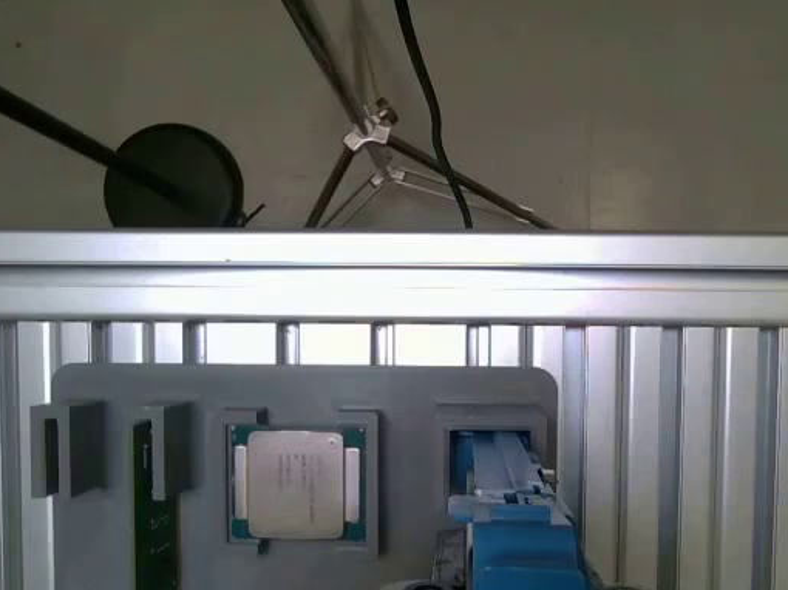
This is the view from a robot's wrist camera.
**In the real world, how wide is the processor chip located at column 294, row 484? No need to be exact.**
The real width of the processor chip located at column 294, row 484 is roughly 4 centimetres.

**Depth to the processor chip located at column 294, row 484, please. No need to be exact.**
Looking through the camera, the processor chip located at column 294, row 484 is about 23 centimetres away.

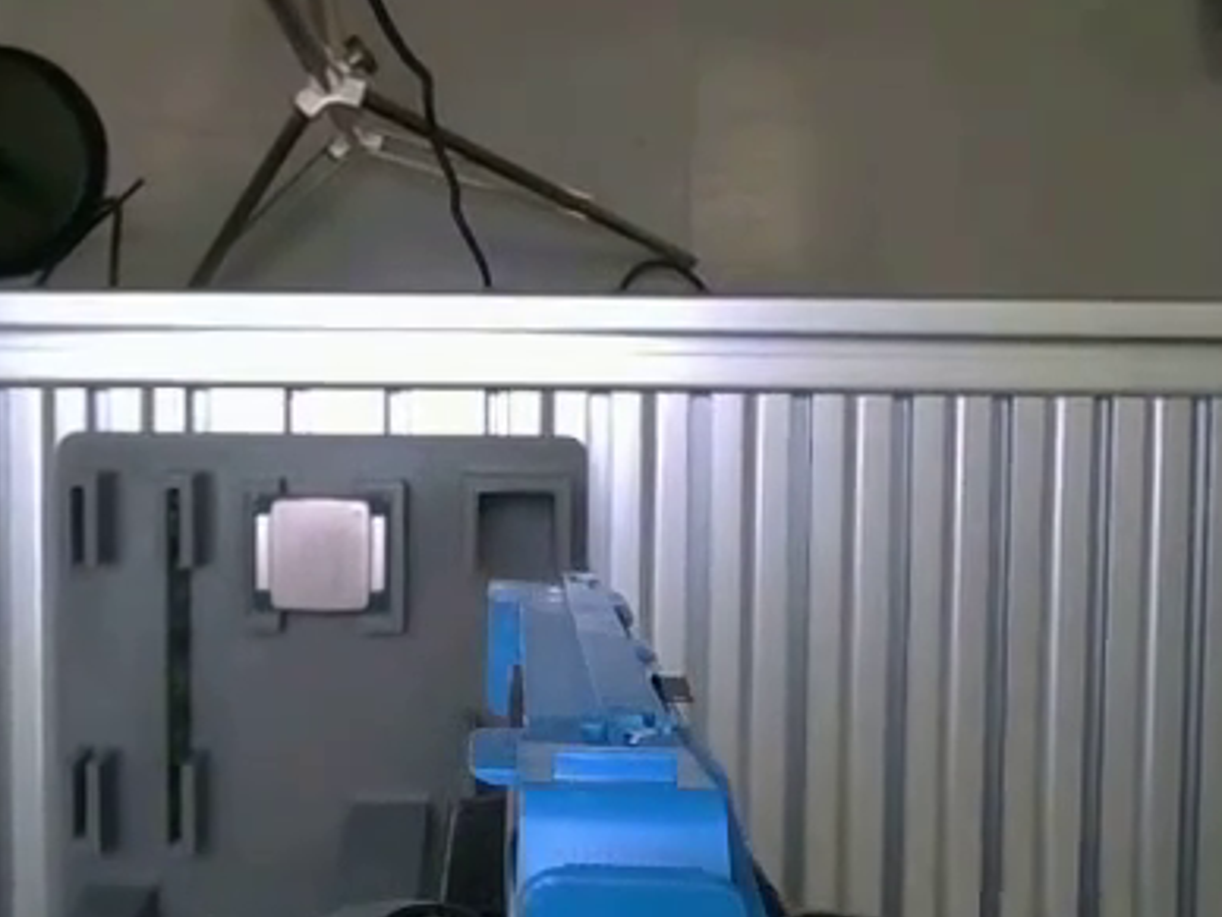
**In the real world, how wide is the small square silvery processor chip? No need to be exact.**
The real width of the small square silvery processor chip is roughly 4 centimetres.

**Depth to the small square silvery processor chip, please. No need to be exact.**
Looking through the camera, the small square silvery processor chip is about 47 centimetres away.

